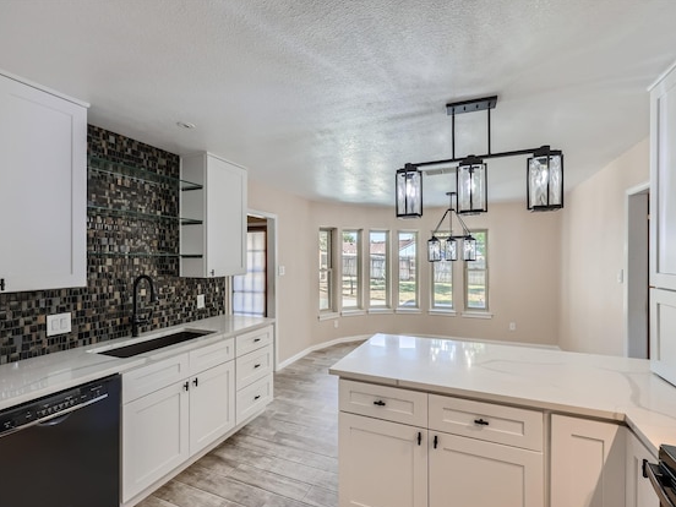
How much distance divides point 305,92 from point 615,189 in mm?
3113

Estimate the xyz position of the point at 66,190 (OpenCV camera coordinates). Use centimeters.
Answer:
(-160, -37, 193)

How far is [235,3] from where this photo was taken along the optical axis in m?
1.20

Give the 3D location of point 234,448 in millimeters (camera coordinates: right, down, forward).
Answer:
(-846, 1601, 2630)

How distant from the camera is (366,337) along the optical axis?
20.1ft

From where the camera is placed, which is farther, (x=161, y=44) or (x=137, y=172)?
(x=137, y=172)

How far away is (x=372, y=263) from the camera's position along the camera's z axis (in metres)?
6.13

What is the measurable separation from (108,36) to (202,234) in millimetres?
1688

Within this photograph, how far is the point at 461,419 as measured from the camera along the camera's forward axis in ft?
5.02

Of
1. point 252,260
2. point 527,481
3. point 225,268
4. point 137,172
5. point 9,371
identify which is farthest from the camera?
point 252,260

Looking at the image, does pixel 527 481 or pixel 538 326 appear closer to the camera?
pixel 527 481

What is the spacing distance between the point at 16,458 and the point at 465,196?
7.97ft

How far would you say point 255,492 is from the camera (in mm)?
2122

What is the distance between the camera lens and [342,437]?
177 centimetres

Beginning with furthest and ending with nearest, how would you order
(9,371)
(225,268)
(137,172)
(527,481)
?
1. (225,268)
2. (137,172)
3. (9,371)
4. (527,481)

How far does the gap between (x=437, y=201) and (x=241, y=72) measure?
13.8ft

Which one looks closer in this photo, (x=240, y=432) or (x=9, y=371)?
(x=9, y=371)

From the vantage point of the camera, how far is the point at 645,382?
5.16ft

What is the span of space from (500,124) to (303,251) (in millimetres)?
3470

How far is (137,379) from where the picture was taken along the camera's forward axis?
77.9 inches

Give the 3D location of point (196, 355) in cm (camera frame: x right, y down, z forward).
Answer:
(-104, 76, 239)

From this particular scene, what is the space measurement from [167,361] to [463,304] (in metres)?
4.96
